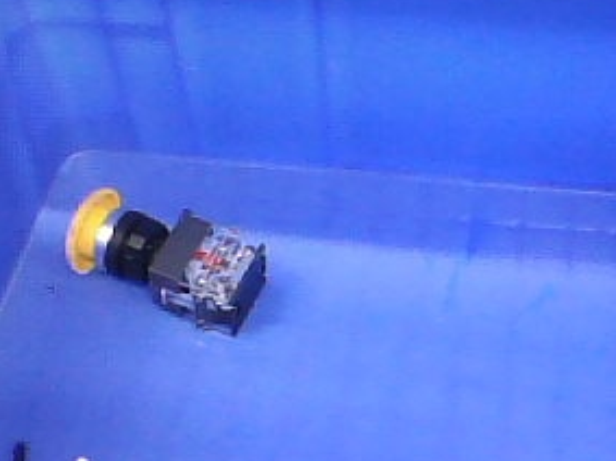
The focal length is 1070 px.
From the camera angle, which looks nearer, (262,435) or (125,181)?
(262,435)

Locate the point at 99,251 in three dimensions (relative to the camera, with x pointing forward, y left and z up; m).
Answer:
(0.458, 0.089, -0.009)

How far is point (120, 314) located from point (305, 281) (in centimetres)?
8.1

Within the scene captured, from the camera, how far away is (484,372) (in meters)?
0.434

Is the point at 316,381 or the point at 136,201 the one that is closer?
the point at 316,381

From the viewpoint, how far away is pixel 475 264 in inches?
18.49

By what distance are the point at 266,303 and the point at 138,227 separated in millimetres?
63

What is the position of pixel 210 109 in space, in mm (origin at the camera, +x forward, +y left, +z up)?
(490, 44, 54)

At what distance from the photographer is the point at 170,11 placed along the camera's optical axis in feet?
1.483

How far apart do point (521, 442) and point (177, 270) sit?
0.506ft

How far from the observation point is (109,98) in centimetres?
49.6

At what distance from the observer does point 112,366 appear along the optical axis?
44.4 centimetres

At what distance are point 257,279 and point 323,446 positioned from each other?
0.080 meters

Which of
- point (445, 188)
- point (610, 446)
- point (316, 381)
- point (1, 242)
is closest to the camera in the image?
point (610, 446)

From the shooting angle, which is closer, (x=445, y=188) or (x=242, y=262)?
(x=242, y=262)

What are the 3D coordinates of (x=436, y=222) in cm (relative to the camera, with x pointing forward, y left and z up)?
(48.5, -5.8, 0.3)

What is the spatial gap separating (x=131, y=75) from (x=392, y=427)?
19.4 cm

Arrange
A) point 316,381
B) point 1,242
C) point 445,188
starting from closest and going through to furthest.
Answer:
point 316,381 → point 1,242 → point 445,188

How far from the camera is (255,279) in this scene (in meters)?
0.454

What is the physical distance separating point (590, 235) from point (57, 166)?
0.249 meters

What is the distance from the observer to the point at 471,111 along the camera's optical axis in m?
0.466

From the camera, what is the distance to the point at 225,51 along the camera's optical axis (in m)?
0.462

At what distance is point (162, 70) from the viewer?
0.477m
